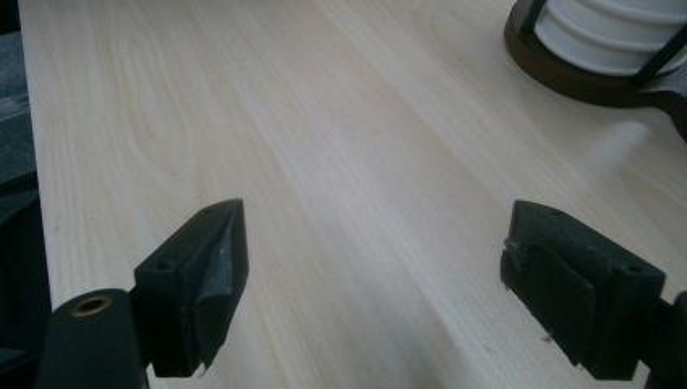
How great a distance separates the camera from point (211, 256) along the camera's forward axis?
0.075 meters

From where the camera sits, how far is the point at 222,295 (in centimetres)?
7.6

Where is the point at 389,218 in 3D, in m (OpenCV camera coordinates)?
(0.021, 0.011, 0.161)

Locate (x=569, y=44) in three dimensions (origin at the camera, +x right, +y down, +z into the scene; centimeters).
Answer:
(12.2, -8.1, 18.9)

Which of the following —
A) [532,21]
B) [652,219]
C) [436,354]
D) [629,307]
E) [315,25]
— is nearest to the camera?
[629,307]

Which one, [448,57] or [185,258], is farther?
[448,57]

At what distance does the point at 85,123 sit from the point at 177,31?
90 millimetres

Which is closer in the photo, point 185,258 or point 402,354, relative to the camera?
point 185,258

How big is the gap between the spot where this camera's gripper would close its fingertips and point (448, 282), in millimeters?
56

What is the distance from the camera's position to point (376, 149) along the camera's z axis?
0.182 metres

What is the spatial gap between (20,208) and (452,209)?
32.8 centimetres

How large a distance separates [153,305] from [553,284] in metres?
0.083

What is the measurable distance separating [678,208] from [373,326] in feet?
0.496

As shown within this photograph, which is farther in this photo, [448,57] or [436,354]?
[448,57]

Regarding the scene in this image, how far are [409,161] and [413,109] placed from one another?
0.120 feet

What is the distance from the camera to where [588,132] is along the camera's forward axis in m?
0.186

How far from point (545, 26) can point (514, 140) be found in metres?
0.072

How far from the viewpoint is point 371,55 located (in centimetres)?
22.2

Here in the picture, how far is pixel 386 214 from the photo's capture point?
162mm

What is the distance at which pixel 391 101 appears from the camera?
201mm

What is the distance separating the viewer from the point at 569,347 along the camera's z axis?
0.074 metres

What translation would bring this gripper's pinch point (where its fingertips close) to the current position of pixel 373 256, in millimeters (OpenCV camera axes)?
(4, 20, 39)

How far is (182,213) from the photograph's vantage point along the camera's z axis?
16.5 centimetres

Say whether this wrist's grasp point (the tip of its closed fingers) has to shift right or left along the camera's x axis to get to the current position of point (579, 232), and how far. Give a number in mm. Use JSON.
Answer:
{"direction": "right", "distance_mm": 42}

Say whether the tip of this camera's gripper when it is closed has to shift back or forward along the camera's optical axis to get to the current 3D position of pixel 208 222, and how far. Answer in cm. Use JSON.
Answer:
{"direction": "back", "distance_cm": 3.2}

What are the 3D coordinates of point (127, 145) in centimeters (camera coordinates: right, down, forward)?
(-11.5, -2.6, 18.7)

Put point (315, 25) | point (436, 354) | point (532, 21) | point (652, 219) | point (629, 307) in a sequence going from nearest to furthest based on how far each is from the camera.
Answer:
point (629, 307) → point (436, 354) → point (652, 219) → point (532, 21) → point (315, 25)
